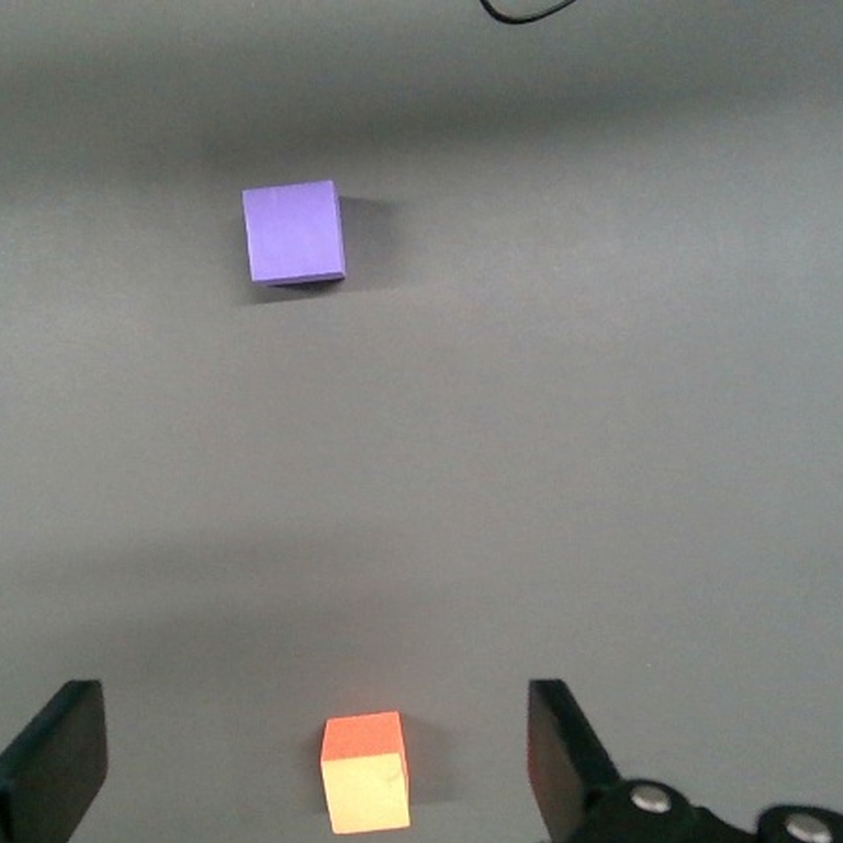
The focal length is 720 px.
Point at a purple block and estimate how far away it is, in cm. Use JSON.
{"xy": [293, 222], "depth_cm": 48.6}
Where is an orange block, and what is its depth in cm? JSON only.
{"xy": [364, 760], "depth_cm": 54.0}
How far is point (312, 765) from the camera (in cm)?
60.9
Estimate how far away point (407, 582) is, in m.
0.58
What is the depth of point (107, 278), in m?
0.55
